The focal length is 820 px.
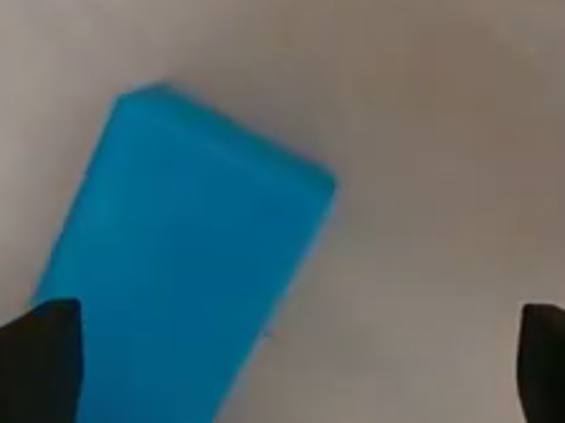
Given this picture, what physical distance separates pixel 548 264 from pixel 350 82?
0.136 ft

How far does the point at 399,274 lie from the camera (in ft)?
0.44

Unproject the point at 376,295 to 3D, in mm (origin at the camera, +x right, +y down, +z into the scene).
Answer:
(15, 14, 136)

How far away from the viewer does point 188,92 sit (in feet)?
0.43

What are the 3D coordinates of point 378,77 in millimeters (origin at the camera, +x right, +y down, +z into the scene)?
(14, -20, 126)

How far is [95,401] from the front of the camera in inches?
5.27

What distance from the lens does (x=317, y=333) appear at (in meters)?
0.14

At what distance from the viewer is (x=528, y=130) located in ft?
0.41

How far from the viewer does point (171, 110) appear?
0.406ft

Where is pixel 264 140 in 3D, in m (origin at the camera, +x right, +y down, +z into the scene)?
(-0.003, -0.011, 0.131)

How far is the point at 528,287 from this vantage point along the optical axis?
0.13m

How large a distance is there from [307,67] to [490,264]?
1.65 inches

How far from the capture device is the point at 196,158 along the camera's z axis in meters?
0.12

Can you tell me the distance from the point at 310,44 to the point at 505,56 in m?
0.03

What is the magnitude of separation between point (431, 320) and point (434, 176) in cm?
2.4

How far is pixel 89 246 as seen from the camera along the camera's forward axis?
126 millimetres

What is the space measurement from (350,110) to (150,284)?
0.135ft
